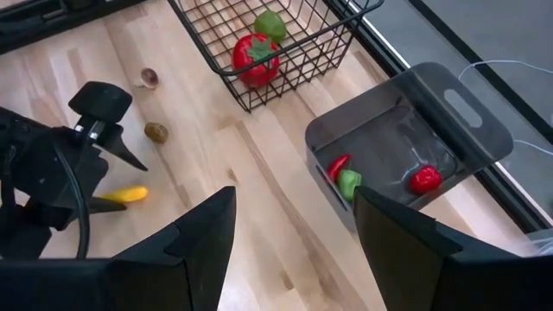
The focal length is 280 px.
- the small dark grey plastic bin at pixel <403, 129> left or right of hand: right
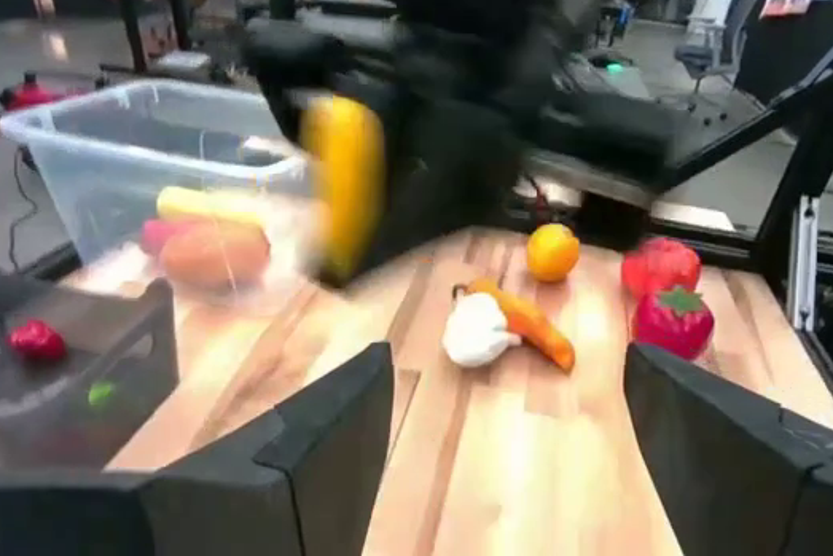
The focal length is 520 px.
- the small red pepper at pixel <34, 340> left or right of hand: left
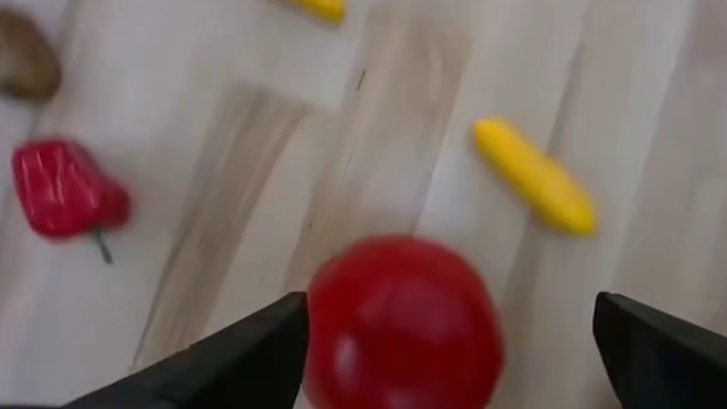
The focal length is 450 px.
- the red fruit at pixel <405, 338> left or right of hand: left
